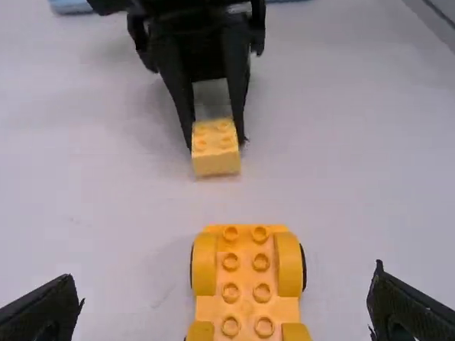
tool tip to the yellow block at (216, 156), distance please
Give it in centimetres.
12.2 centimetres.
